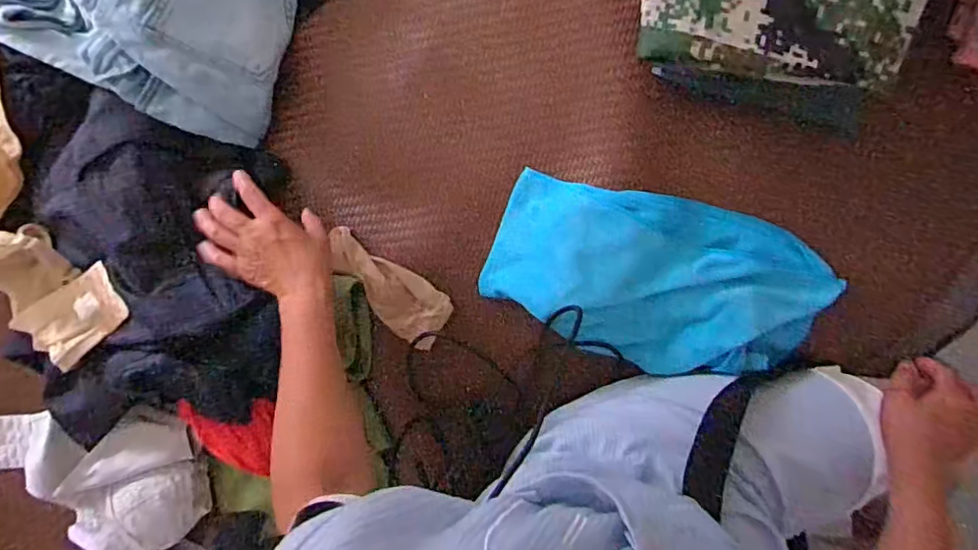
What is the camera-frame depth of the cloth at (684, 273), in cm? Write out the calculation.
Edges: (497, 226), (810, 332)
Actual size across the view ≈ 33.0 cm
Size in the image = √((810 - 497)² + (332 - 226)²) = 330 px
Focal length ≈ 560 px
Distance = focal length · actual size / size in the image = 560 · 33.0 / 330 = 56.0 cm
